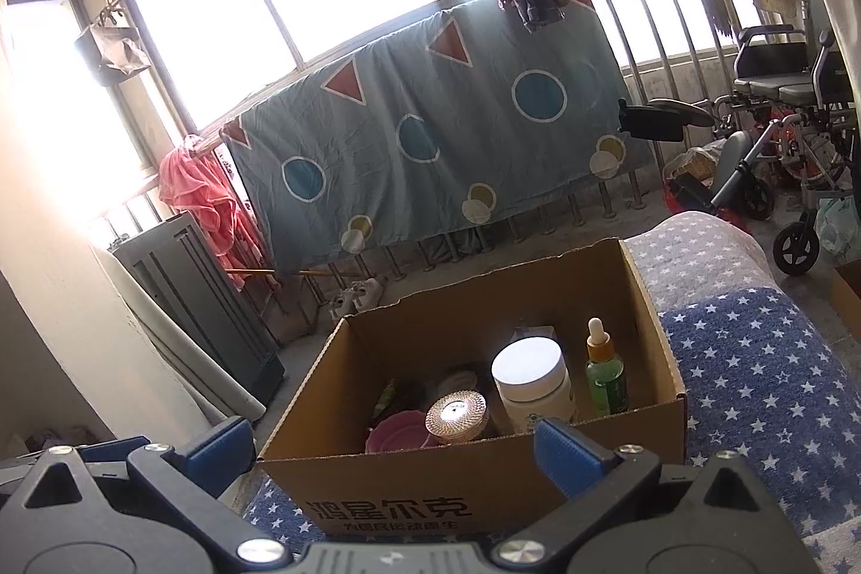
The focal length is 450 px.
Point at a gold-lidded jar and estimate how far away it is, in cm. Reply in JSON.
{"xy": [456, 419], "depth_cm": 40.1}
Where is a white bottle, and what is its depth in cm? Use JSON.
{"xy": [532, 378], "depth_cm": 30.2}
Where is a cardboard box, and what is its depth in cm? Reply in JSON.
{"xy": [479, 486], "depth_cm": 28.9}
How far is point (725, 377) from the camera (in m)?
0.333
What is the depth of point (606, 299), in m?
0.418
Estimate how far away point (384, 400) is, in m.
0.529
